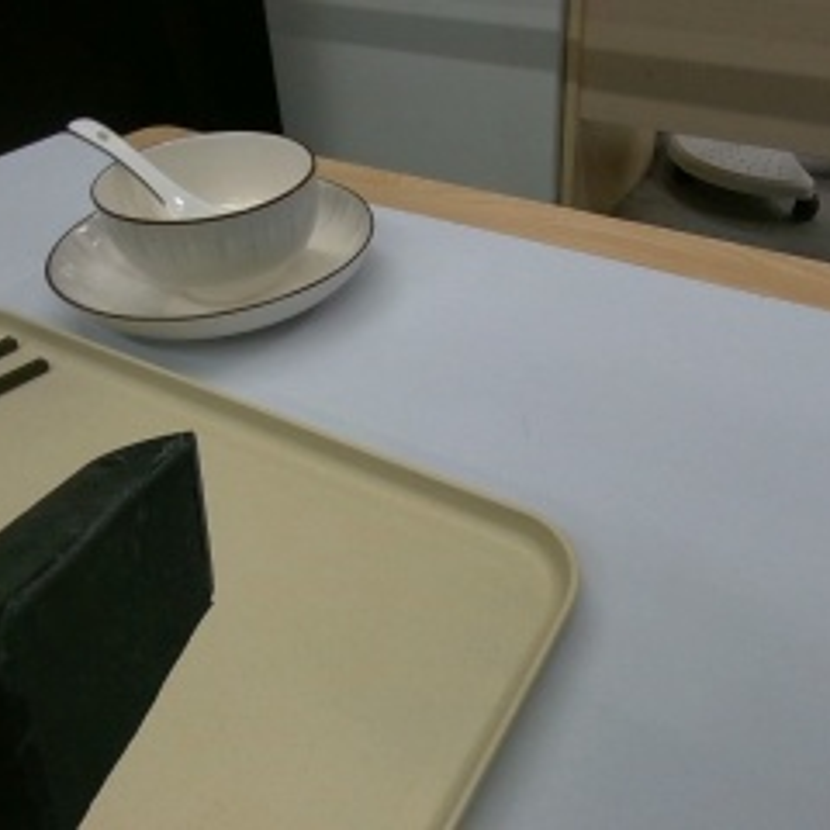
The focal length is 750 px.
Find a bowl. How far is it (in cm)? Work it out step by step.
Pixel: (216, 254)
Endpoints: (107, 234), (316, 204)
Span in pixels = sqrt((316 - 107)**2 + (234 - 204)**2) = 211 px
Actual span ~ 10.1 cm
Depth = focal length * actual span / span in pixels = 750 * 10.1 / 211 = 35.9 cm
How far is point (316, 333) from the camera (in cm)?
39.9
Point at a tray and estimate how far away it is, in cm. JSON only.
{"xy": [326, 724], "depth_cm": 23.0}
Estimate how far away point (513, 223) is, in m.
0.541
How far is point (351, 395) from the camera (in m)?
0.357
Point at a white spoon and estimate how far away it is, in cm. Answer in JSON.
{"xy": [140, 164], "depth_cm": 40.4}
